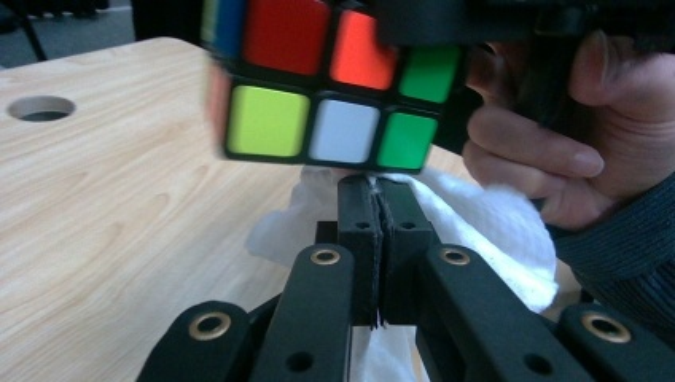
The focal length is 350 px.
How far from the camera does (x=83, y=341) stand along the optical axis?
0.182 metres

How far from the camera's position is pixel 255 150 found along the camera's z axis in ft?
0.250

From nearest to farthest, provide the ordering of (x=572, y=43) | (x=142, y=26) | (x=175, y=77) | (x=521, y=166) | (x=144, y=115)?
(x=572, y=43), (x=521, y=166), (x=144, y=115), (x=175, y=77), (x=142, y=26)

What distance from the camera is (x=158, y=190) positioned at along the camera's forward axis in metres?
0.278

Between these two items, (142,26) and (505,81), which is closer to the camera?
(505,81)

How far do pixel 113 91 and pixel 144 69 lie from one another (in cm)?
6.9

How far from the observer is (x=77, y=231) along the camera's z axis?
0.761 feet

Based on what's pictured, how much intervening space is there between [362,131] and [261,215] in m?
0.213

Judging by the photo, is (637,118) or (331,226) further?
(637,118)

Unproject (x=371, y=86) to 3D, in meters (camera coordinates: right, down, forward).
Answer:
(0.008, -0.024, 0.080)

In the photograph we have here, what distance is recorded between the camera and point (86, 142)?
30.1 centimetres

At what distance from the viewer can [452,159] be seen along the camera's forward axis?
1.412ft

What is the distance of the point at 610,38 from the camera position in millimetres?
99

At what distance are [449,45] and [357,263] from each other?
5.5 cm

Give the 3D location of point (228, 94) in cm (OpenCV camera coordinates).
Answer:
(-2.2, -1.9, 6.9)

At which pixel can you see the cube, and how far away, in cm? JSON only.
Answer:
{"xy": [335, 85], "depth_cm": 7.6}

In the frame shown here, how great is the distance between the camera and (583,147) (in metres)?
0.141

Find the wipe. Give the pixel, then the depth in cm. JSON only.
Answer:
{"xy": [484, 222], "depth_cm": 10.2}

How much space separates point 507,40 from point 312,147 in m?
0.050
